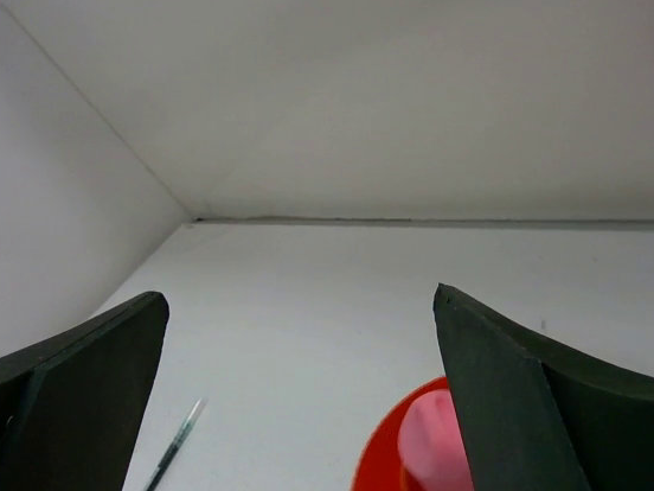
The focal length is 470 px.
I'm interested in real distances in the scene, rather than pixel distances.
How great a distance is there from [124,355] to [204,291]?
65.9 centimetres

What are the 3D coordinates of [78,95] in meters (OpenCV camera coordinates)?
(-0.509, -0.307, 0.936)

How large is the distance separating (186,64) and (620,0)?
1.757 ft

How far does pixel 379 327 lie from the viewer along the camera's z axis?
0.493 meters

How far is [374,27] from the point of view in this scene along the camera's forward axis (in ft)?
1.469

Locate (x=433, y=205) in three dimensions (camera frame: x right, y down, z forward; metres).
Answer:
(0.133, -0.050, 0.591)

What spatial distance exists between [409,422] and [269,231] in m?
0.603

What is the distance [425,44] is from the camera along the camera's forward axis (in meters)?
0.430

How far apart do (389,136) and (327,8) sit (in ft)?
0.509

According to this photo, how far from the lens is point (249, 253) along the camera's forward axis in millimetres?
775

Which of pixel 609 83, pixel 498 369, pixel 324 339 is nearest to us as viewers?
pixel 498 369

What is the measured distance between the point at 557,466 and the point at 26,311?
3.325 feet

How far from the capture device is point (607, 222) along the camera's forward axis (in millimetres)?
452

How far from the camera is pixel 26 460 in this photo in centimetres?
7.8

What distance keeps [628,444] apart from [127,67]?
853 millimetres

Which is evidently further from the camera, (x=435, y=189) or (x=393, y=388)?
(x=435, y=189)

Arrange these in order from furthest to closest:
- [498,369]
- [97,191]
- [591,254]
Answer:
1. [97,191]
2. [591,254]
3. [498,369]

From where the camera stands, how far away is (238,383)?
1.783ft

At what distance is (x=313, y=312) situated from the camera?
22.51 inches

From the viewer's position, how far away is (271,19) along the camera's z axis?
1.678 ft

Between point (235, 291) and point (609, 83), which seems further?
point (235, 291)

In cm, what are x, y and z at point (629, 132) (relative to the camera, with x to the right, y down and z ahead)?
(25.1, -9.4, 38.8)

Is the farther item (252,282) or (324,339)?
(252,282)
